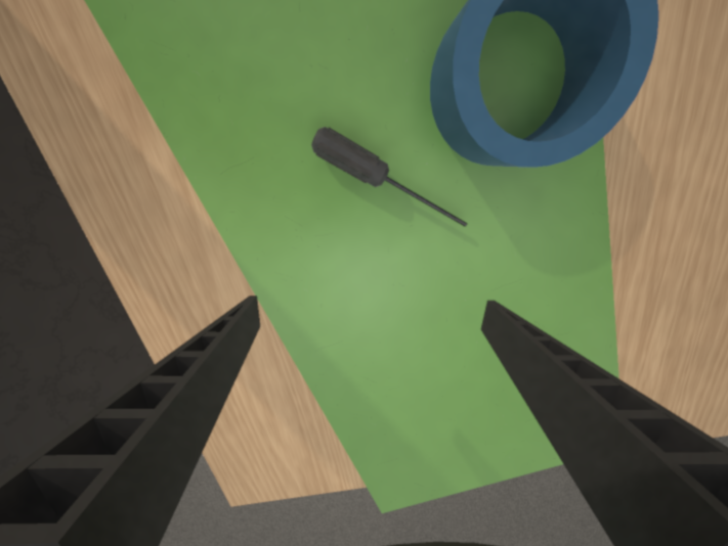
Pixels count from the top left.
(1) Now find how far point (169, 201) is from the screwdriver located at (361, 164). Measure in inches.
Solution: Approximately 5.8 inches
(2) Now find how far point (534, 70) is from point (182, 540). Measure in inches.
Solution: Approximately 105.4 inches
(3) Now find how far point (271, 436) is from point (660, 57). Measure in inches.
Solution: Approximately 17.5 inches
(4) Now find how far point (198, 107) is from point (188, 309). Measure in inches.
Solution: Approximately 6.2 inches
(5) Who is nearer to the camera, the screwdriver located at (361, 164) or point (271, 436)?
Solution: The screwdriver located at (361, 164)
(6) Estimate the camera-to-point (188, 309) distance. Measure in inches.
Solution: Approximately 9.7 inches
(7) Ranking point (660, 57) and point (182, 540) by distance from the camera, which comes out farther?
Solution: Point (182, 540)
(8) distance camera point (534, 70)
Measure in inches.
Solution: Approximately 7.4 inches
